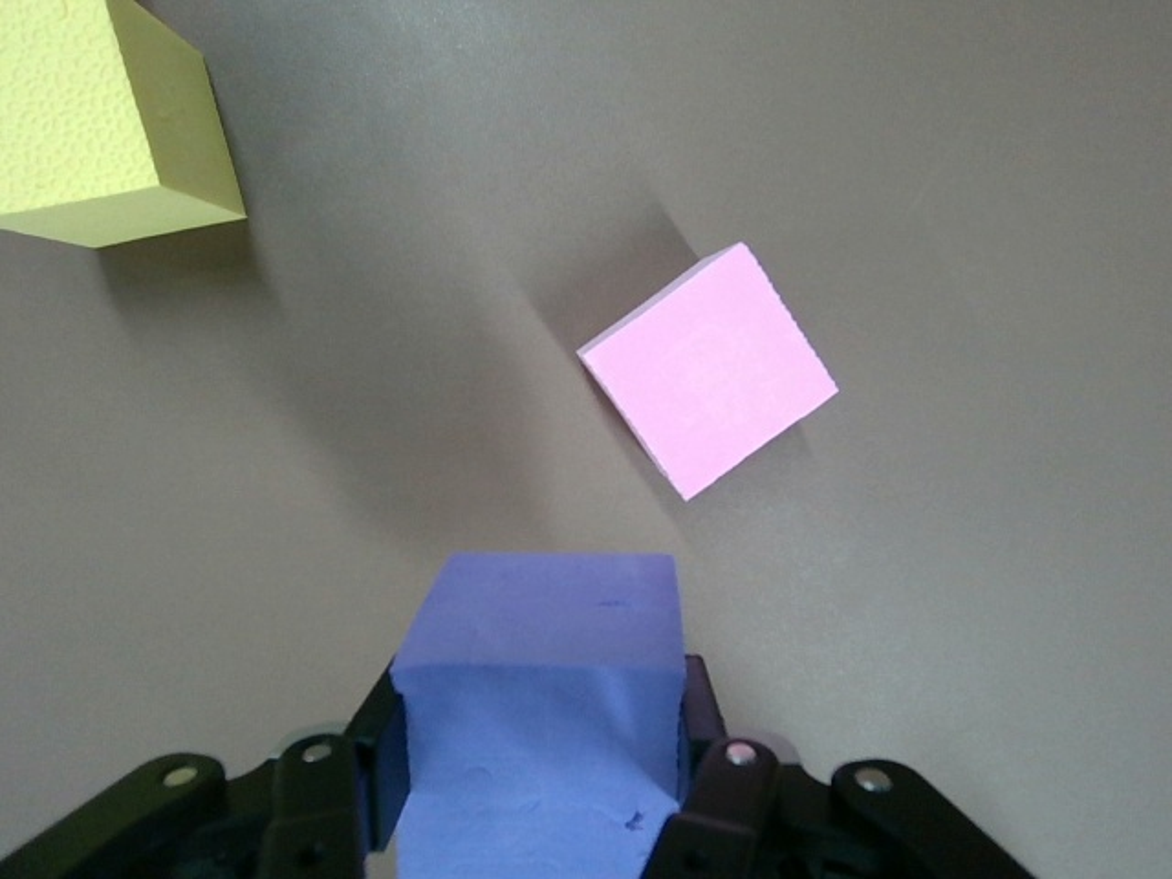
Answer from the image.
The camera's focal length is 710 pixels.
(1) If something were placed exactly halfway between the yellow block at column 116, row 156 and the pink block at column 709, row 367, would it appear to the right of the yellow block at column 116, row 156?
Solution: Yes
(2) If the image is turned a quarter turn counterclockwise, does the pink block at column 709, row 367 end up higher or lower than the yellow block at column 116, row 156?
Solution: Higher
